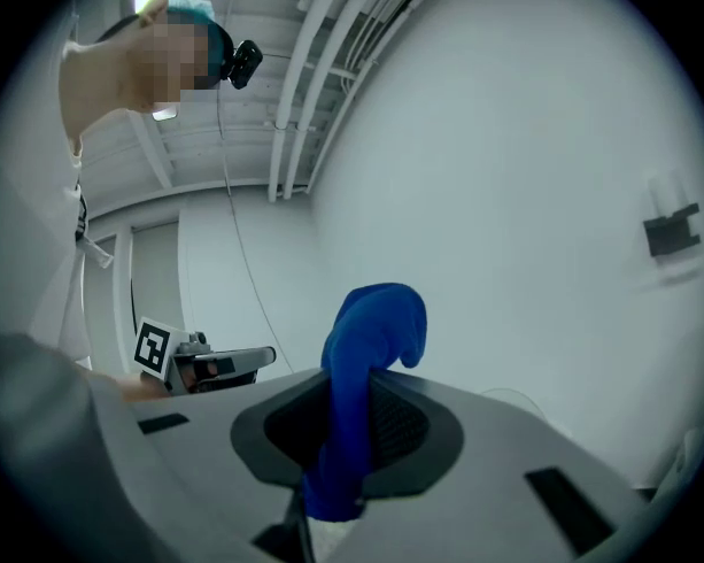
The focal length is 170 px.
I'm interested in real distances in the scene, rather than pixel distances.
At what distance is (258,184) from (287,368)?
7.042 ft

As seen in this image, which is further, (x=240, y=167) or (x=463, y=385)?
(x=240, y=167)

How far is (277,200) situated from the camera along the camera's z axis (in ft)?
6.33

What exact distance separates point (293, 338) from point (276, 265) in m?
0.78

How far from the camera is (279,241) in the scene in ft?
5.98

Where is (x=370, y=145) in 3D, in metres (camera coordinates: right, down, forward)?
(0.117, -0.855, 0.927)

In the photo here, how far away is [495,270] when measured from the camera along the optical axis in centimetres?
52.3

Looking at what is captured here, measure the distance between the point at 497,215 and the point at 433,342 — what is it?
64.5cm

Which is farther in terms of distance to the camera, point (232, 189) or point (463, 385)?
point (232, 189)

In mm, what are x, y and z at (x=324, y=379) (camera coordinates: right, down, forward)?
(-15, 55, 89)

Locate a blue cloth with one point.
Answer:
(374, 322)

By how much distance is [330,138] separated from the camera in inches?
50.50

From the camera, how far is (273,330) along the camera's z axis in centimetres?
159.5

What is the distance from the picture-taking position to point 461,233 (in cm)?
61.4

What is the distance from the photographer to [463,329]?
2.184ft

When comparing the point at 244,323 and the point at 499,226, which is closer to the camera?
the point at 499,226

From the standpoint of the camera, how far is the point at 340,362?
0.10 m

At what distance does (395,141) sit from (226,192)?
199.6cm
